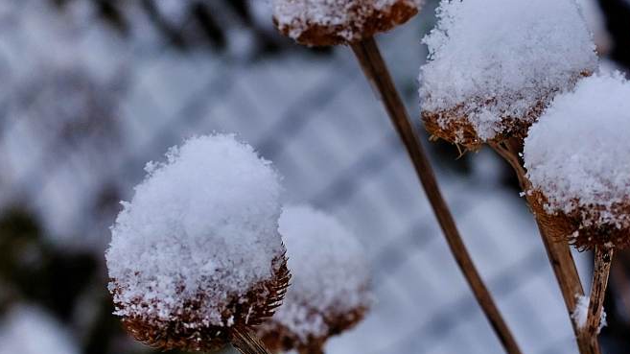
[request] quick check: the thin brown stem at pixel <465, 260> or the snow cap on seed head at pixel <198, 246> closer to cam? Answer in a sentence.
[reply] When the thin brown stem at pixel <465, 260> and the snow cap on seed head at pixel <198, 246> are compared by distance to the camera, the closer is the snow cap on seed head.
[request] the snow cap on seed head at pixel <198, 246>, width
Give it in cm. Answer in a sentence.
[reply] The width across the snow cap on seed head at pixel <198, 246> works out to 2.1 centimetres.
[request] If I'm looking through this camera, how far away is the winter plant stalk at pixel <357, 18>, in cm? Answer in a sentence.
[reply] In this image, the depth of the winter plant stalk at pixel <357, 18> is roughly 15.1 centimetres.
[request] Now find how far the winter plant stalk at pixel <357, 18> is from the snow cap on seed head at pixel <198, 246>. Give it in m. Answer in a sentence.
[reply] A string stretched from the snow cap on seed head at pixel <198, 246> to the winter plant stalk at pixel <357, 18> would measure 0.038 metres.
